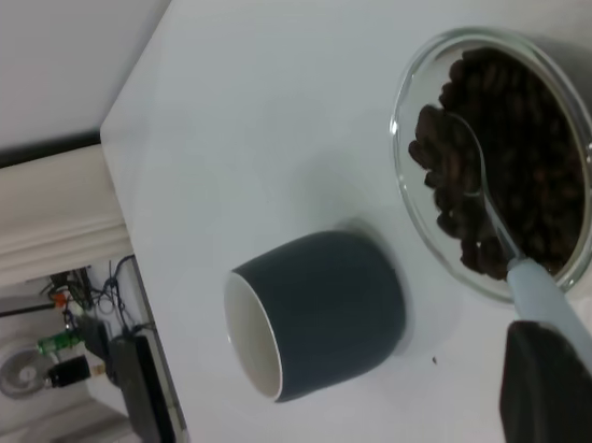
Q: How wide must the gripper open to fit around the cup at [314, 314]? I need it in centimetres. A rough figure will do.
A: It measures about 11 centimetres.
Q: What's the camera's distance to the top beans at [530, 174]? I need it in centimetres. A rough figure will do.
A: Somewhere near 20 centimetres.
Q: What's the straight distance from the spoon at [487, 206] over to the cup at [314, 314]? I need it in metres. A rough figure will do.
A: Roughly 0.17 metres in a straight line.
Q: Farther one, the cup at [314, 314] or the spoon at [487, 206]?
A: the cup
